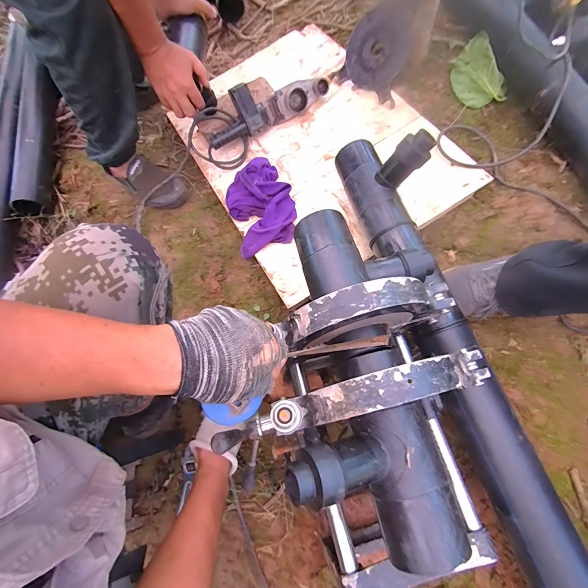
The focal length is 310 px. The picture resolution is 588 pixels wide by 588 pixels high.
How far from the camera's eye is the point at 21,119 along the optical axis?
0.992m

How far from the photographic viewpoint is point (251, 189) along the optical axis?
733 millimetres

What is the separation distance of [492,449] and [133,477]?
2.306 feet

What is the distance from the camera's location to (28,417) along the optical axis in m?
0.350

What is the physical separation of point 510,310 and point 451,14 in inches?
34.47

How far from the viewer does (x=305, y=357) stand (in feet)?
1.678

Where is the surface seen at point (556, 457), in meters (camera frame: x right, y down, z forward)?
(0.465, 0.289, 0.541)

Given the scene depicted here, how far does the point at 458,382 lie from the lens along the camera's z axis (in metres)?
0.324

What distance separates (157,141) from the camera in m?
0.950

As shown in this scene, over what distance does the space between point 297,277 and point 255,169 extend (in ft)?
0.974

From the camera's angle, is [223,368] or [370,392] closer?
[223,368]

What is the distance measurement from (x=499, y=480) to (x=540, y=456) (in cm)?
18.2

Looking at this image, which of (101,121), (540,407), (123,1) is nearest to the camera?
(123,1)

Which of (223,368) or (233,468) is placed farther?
(233,468)

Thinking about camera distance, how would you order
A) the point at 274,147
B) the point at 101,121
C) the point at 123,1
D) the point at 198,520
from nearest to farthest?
the point at 198,520, the point at 123,1, the point at 101,121, the point at 274,147

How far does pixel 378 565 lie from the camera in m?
0.404

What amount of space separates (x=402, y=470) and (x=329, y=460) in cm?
8.5

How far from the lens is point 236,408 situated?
32.9 cm

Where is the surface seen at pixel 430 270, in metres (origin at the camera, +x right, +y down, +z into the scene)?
(0.207, -0.036, 0.462)

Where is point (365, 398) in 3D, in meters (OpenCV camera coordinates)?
(0.072, 0.104, 0.305)

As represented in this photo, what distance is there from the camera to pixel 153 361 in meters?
0.254

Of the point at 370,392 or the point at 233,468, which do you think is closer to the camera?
the point at 370,392

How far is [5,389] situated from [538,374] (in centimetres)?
77.2
